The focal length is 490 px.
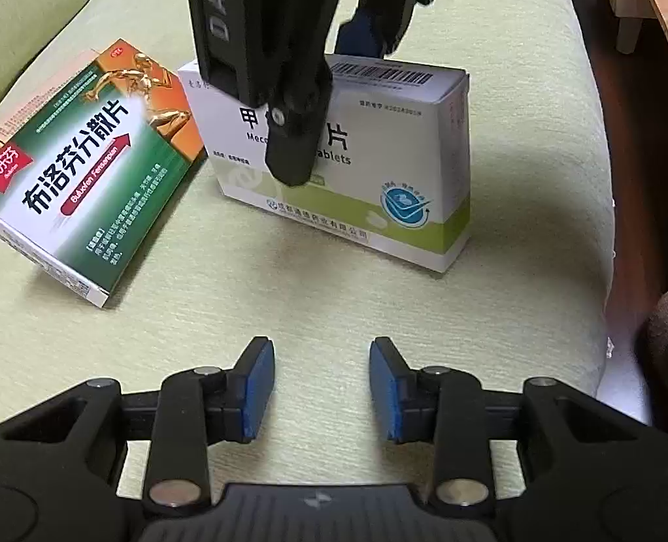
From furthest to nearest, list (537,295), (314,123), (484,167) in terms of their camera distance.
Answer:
(484,167)
(537,295)
(314,123)

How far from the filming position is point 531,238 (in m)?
0.182

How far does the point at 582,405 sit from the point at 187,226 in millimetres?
199

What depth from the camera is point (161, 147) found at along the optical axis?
0.246 m

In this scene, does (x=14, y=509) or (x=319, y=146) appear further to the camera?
(x=319, y=146)

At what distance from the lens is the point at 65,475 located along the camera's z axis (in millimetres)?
60

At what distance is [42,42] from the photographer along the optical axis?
0.516m

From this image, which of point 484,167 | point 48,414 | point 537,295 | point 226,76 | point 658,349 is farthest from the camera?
point 658,349

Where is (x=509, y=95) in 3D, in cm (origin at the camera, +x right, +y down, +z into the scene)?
(8.8, -8.6, 22.3)

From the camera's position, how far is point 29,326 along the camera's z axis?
0.238m

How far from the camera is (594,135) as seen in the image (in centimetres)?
20.9

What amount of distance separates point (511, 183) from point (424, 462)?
11.9 cm

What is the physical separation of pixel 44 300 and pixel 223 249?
4.80 inches

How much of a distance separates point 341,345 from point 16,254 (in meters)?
0.248

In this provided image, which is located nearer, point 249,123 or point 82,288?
point 249,123

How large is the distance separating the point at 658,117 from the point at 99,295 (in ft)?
2.639

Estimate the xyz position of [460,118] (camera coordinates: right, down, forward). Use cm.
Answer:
(3.7, -4.4, 13.3)

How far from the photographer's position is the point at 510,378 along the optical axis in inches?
6.12

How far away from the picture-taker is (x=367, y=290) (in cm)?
18.6

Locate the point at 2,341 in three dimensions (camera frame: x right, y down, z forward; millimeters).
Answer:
(-198, 46, 243)

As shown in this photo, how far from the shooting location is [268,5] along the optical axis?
0.304ft

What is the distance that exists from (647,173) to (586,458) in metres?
0.704

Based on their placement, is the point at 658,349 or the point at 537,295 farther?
the point at 658,349
